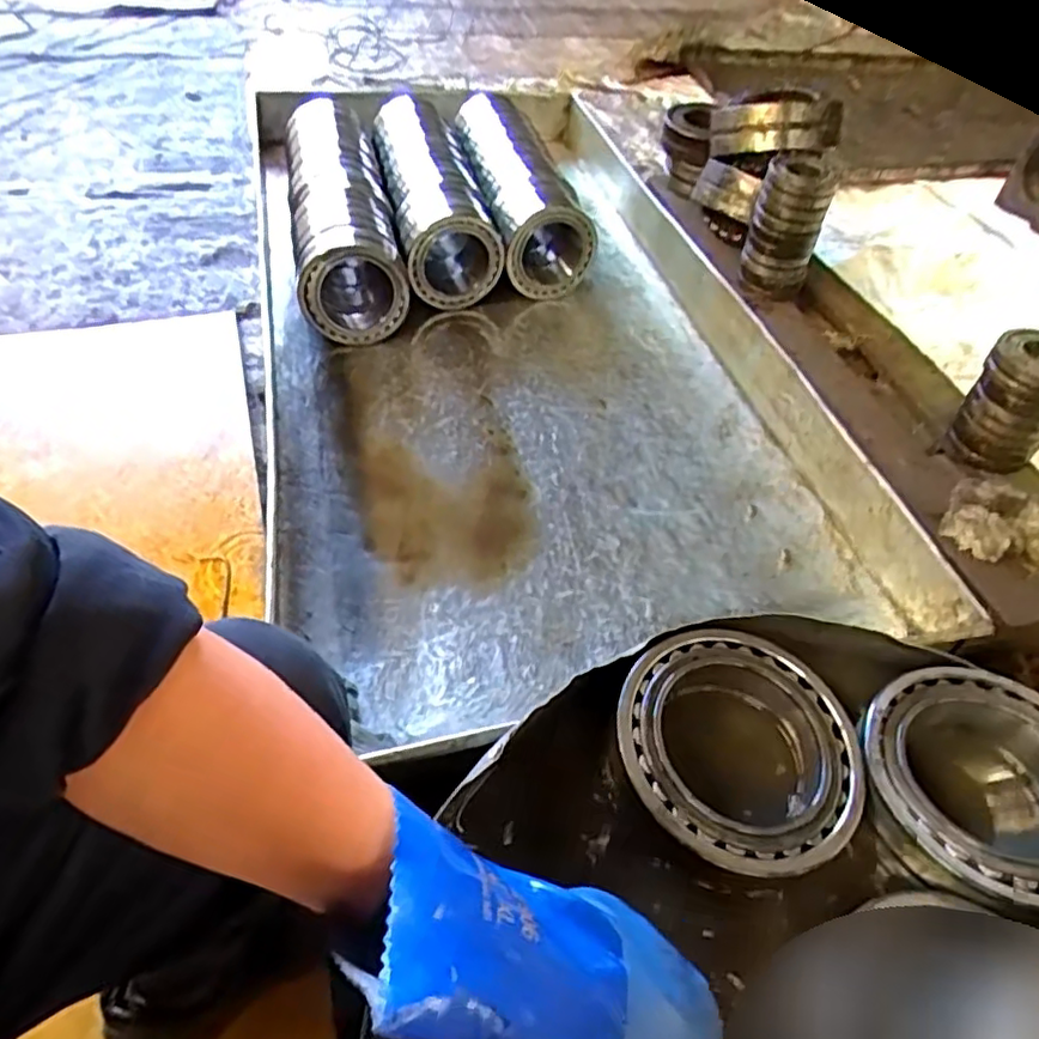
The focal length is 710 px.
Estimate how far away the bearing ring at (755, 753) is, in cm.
48.0
